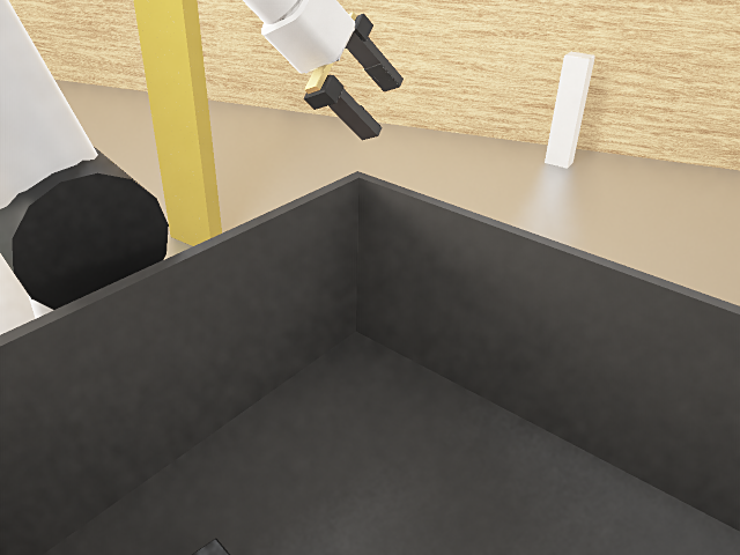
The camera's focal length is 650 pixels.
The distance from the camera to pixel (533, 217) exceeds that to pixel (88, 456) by 235 cm.
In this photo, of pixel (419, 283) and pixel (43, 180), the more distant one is pixel (419, 283).
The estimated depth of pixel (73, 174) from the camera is 41 cm.
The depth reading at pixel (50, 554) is 44 cm.
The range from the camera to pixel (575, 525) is 47 cm.
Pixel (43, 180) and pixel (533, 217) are 256 cm apart.
